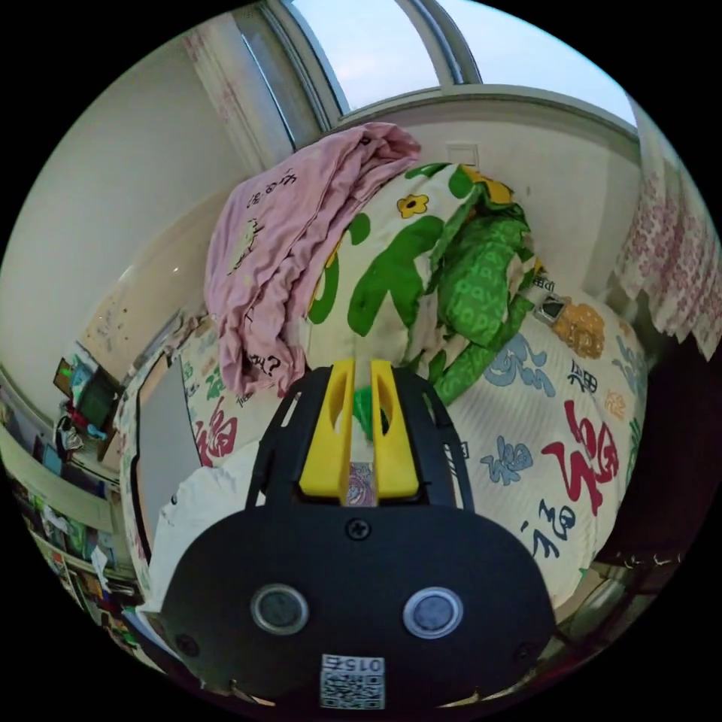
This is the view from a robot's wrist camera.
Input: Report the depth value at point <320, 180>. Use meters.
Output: 0.385 m
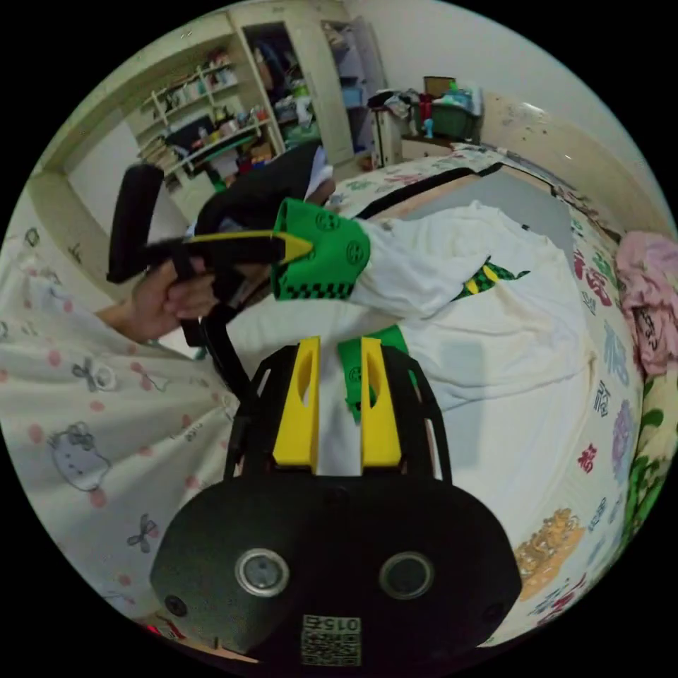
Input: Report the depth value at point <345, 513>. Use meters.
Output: 0.042 m
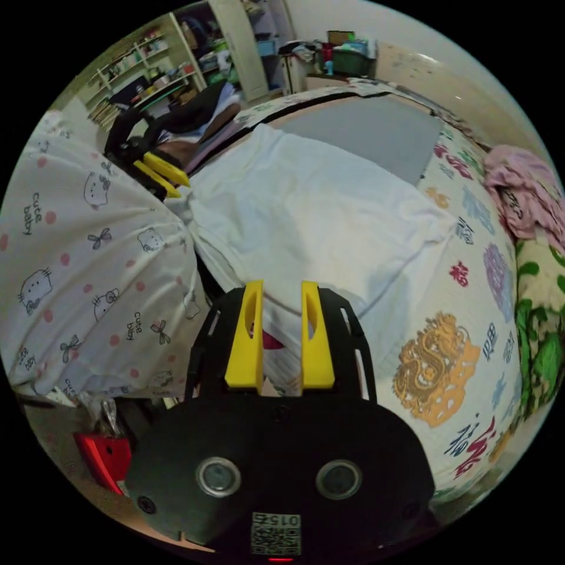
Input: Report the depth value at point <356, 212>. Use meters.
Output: 0.328 m
